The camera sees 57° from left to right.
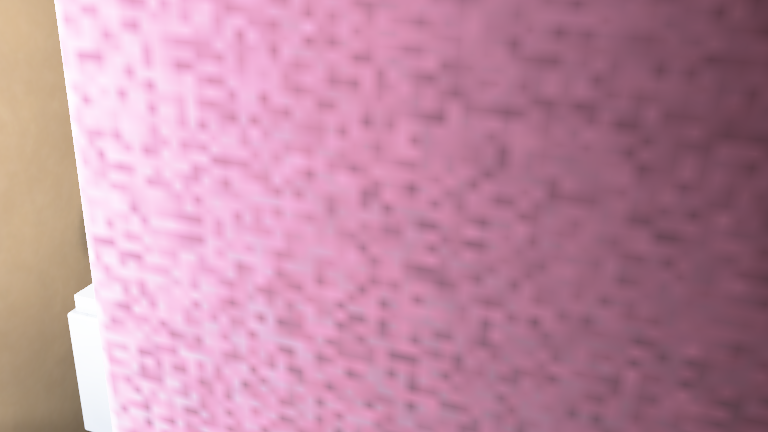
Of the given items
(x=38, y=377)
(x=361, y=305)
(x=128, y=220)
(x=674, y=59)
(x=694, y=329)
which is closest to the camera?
(x=674, y=59)

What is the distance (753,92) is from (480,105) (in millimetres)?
74

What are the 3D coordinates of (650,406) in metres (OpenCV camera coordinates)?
(0.087, 0.062, 0.229)

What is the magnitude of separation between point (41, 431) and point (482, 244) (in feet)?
7.821

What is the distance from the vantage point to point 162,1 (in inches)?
9.18

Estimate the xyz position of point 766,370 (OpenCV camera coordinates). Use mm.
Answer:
(116, 47, 212)

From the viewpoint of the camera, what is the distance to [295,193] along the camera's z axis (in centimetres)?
24.3

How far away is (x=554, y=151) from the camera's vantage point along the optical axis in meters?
0.209

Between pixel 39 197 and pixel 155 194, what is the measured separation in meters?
2.031

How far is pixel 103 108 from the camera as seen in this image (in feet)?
0.839

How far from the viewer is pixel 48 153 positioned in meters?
2.075

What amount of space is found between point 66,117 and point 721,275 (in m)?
2.213

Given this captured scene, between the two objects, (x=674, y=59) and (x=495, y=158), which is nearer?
(x=674, y=59)

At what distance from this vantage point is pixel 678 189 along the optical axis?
0.202m

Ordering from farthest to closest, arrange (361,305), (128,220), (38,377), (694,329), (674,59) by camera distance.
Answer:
(38,377) → (128,220) → (361,305) → (694,329) → (674,59)

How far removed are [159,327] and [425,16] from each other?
0.166 meters

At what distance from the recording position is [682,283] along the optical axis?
0.211 meters

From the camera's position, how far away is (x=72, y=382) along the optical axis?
2.328 m

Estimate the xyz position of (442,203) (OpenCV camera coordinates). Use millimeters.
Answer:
(19, -4, 227)

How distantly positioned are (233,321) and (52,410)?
7.551 feet

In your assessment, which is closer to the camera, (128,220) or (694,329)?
(694,329)

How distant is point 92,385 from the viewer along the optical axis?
1993mm

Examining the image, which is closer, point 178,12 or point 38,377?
point 178,12
